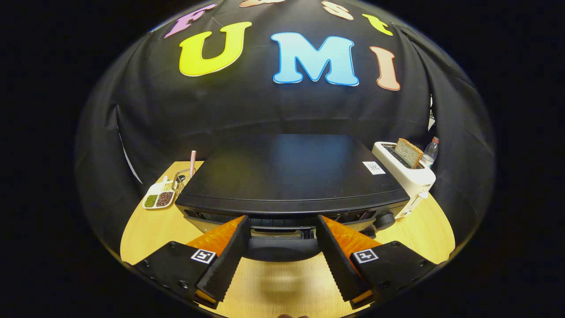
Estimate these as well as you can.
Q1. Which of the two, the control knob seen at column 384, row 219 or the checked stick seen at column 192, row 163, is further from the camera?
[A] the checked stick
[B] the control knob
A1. A

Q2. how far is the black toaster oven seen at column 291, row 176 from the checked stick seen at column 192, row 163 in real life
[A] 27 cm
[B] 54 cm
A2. A

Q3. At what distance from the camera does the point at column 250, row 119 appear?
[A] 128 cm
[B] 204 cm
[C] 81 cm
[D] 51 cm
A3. D

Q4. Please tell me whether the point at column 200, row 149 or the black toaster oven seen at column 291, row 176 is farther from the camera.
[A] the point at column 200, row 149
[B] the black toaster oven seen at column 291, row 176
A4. A

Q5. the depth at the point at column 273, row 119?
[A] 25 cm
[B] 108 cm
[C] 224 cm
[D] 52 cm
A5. D

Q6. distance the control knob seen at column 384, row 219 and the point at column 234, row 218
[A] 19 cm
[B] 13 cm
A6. A

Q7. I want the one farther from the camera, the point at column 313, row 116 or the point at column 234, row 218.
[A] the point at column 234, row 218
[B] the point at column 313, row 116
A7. B

